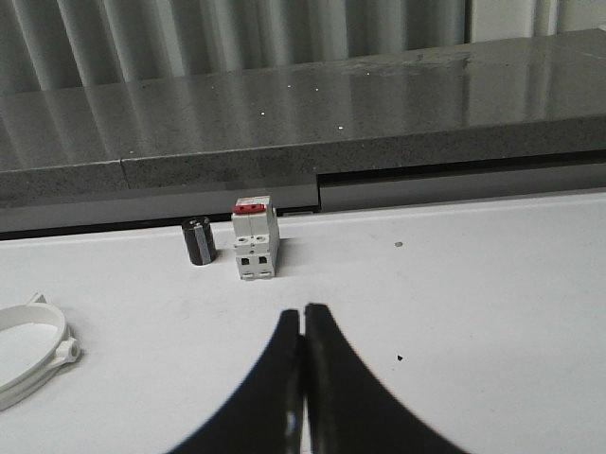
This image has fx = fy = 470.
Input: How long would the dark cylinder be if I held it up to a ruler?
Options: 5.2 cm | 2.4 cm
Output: 5.2 cm
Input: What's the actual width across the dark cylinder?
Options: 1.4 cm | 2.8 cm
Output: 2.8 cm
